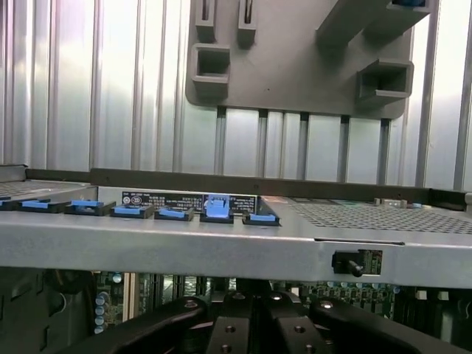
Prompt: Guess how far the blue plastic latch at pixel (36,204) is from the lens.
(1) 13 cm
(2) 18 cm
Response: 1

